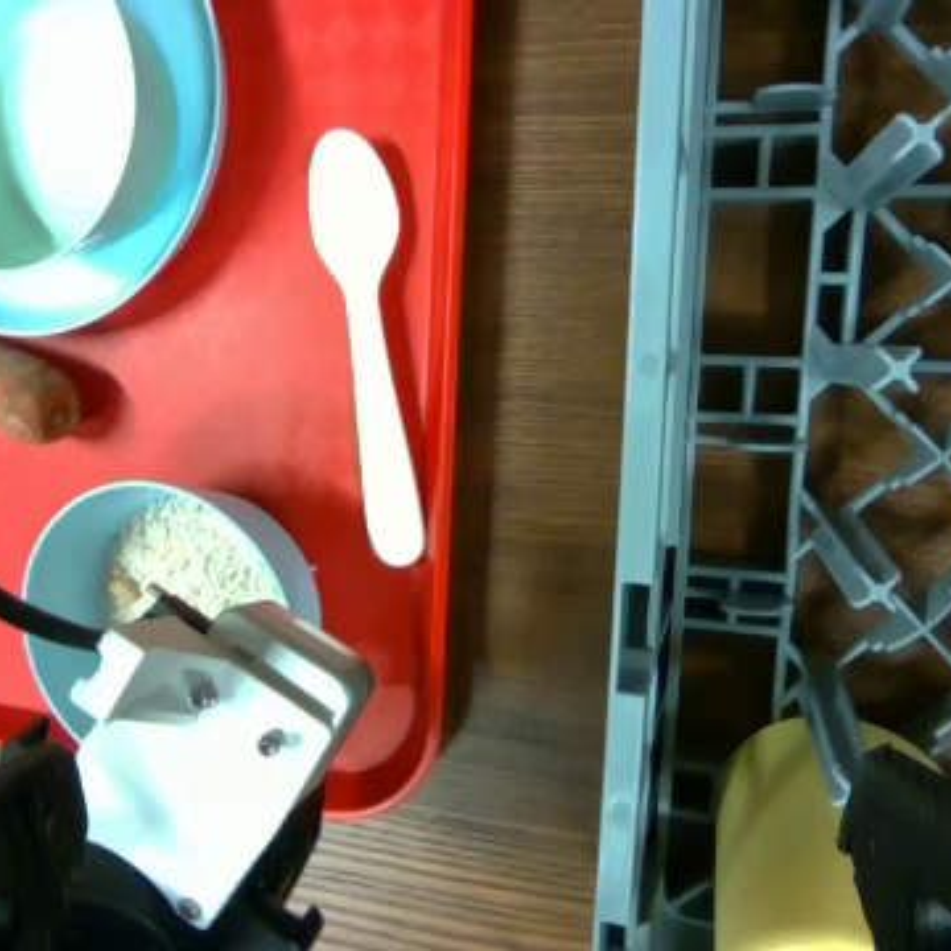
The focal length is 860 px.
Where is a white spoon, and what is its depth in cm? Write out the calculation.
Location: (352, 194)
Edge pixels: (347, 129), (381, 559)
Size in pixels = √((381 − 347)² + (559 − 129)²) = 431 px
Physical size ≈ 15.8 cm
Depth = focal length × physical size ÷ size in pixels = 860 × 15.8 ÷ 431 = 31.5 cm
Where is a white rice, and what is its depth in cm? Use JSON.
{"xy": [183, 553], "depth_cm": 34.7}
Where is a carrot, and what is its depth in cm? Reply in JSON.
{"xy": [11, 387], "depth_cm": 34.0}
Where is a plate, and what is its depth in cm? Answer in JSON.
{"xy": [46, 299], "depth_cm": 35.5}
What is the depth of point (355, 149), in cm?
30.4
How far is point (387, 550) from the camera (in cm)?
33.2
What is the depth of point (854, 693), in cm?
29.7
